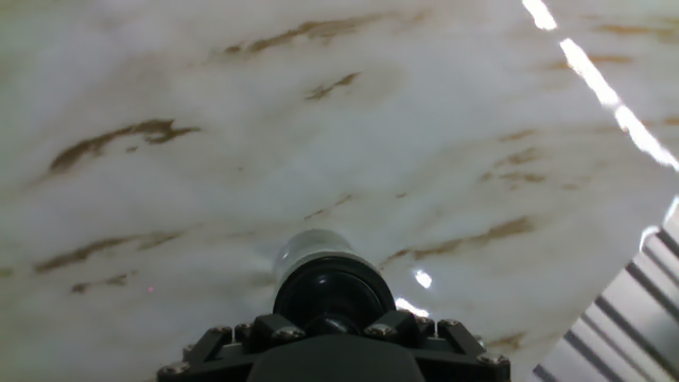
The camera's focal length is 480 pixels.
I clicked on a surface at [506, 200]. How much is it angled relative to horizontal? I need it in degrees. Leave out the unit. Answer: 0
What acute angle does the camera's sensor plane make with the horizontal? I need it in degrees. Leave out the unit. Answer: 7
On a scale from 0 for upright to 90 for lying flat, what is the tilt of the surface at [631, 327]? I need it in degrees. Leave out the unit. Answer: 89
